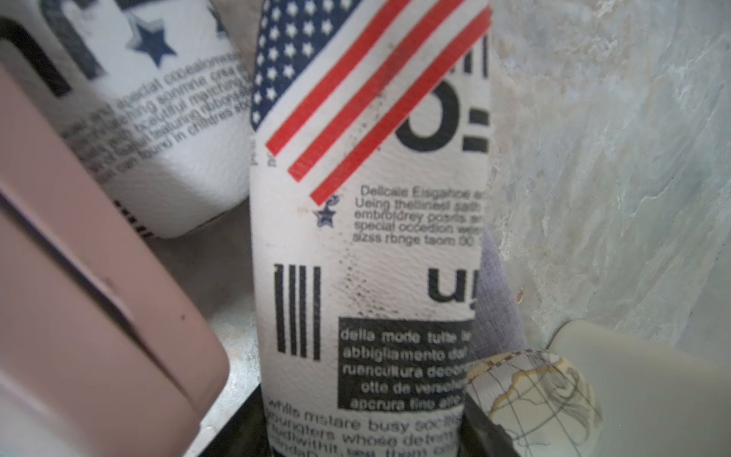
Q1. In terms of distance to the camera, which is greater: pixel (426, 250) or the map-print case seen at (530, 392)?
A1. The map-print case seen at (530, 392)

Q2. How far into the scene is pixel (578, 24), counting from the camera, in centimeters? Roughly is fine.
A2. 17 cm

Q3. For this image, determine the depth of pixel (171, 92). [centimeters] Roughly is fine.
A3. 7 cm

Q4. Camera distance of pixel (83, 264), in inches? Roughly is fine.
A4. 2 in

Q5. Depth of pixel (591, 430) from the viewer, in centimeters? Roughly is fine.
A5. 10 cm

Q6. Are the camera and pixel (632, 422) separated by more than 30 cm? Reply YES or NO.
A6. NO

